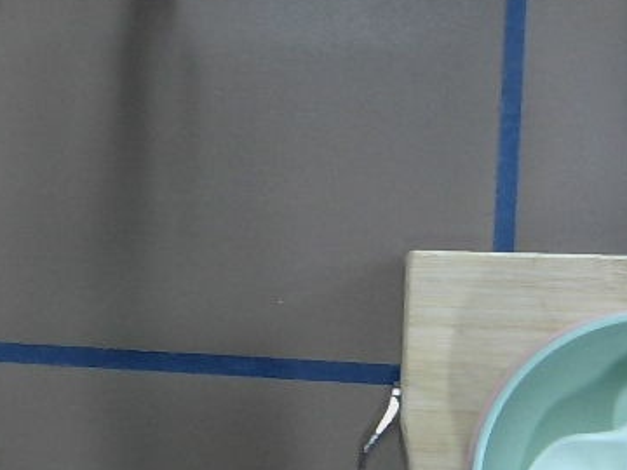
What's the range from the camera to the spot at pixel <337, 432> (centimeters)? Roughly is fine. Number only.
38
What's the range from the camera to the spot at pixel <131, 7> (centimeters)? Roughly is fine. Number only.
40
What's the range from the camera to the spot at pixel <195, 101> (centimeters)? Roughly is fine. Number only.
40
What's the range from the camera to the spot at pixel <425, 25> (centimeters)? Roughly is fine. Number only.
40
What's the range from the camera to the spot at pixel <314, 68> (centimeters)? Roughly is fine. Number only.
40
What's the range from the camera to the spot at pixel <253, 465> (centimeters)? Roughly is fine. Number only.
39
